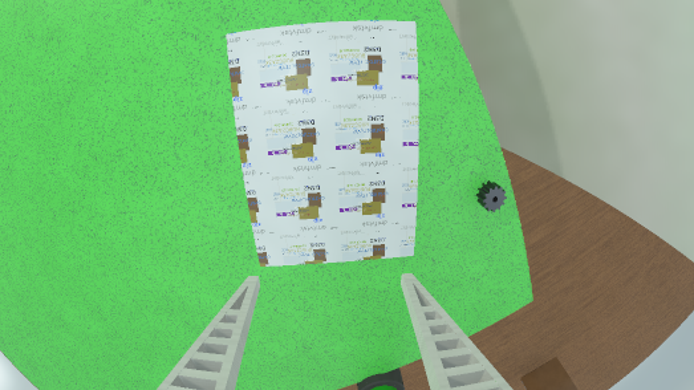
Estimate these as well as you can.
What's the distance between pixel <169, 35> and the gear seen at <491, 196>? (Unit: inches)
Around 17.2 inches.
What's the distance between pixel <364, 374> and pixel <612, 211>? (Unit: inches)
Around 73.1 inches.
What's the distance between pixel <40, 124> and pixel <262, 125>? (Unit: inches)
Around 14.3 inches.
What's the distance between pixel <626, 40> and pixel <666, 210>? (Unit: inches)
Around 12.2 inches.
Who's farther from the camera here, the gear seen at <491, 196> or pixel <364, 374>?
It's pixel <364, 374>.
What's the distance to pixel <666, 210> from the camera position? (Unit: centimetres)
It's 36.0 centimetres away.
